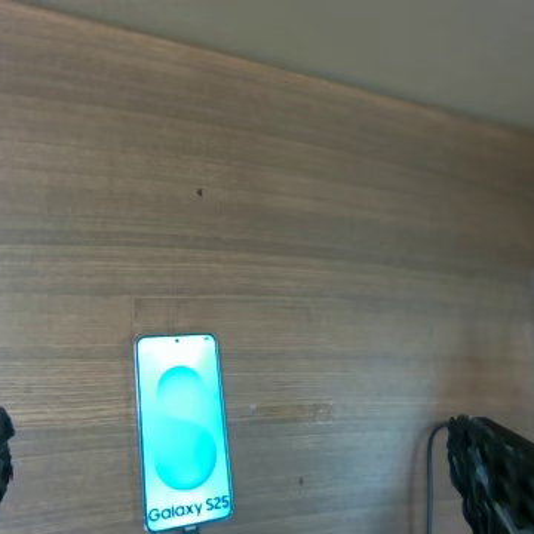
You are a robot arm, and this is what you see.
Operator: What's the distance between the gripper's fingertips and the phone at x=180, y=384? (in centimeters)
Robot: 30.2
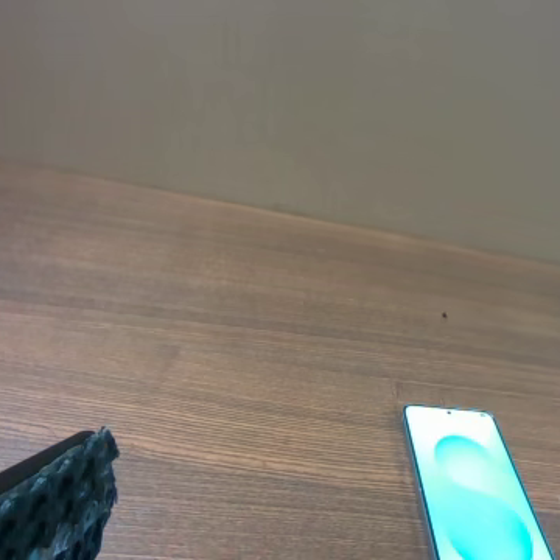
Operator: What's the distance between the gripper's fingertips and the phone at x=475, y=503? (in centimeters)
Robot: 23.4
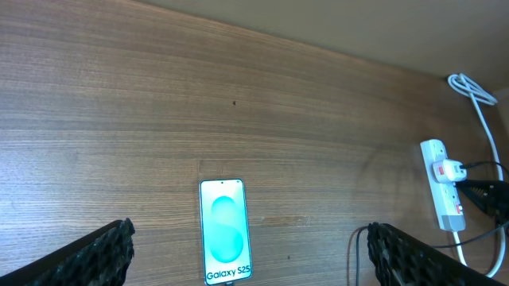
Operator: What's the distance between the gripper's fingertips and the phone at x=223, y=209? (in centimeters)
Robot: 30.2
